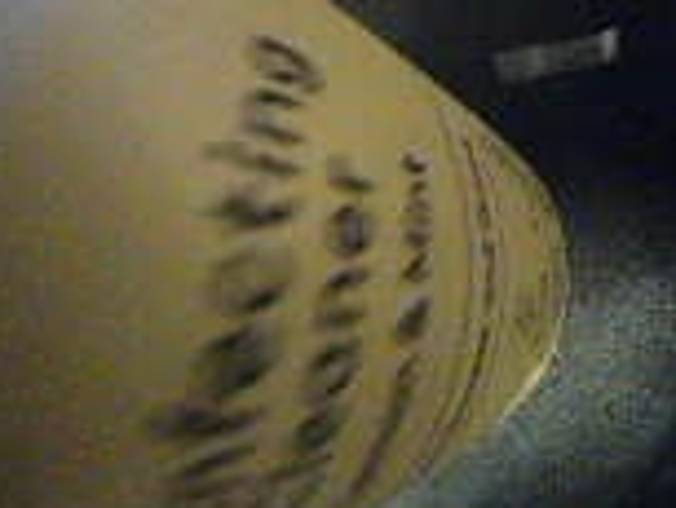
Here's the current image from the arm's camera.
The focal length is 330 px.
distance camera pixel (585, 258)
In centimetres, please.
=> about 8.6cm
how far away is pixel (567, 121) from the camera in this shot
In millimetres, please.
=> about 82mm
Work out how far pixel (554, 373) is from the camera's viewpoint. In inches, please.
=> about 3.6in
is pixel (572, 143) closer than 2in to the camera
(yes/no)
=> no
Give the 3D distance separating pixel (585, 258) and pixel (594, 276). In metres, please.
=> about 0.006m
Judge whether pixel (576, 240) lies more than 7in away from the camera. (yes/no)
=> no
